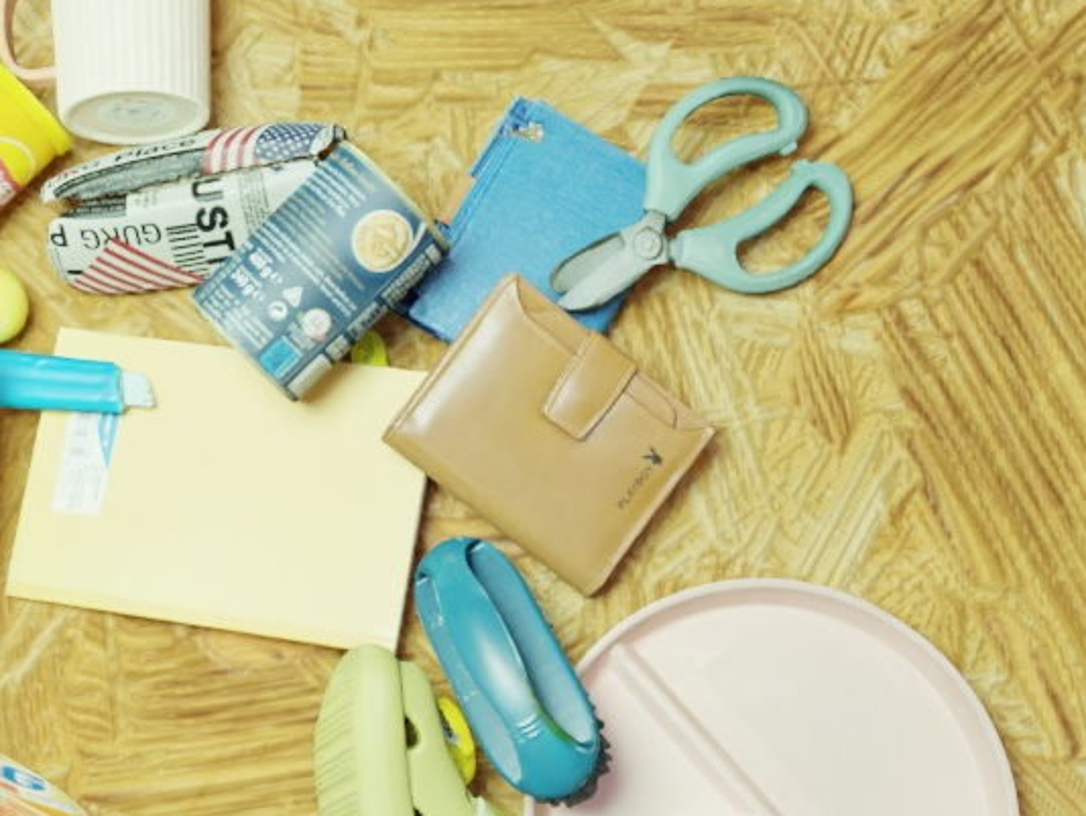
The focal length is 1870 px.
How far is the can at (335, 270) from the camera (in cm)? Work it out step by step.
Edges: (239, 351), (401, 191)
True span ≈ 11.1 cm
Span in pixels = √((401 − 239)² + (351 − 191)²) = 228 px
Depth = focal length × true span / span in pixels = 1870 × 11.1 / 228 = 91.0 cm
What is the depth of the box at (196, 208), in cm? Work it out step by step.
Edges: (49, 199), (343, 130)
True span ≈ 15.7 cm
Span in pixels = √((343 − 49)² + (199 − 130)²) = 302 px
Depth = focal length × true span / span in pixels = 1870 × 15.7 / 302 = 97.2 cm
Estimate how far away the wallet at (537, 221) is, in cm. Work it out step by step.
Edges: (577, 122), (446, 344)
True span ≈ 13.2 cm
Span in pixels = √((577 − 446)² + (344 − 122)²) = 258 px
Depth = focal length × true span / span in pixels = 1870 × 13.2 / 258 = 95.7 cm
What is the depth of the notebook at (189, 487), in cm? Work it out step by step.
Edges: (29, 458), (421, 519)
True span ≈ 20.0 cm
Span in pixels = √((421 − 29)² + (519 − 458)²) = 397 px
Depth = focal length × true span / span in pixels = 1870 × 20.0 / 397 = 94.2 cm
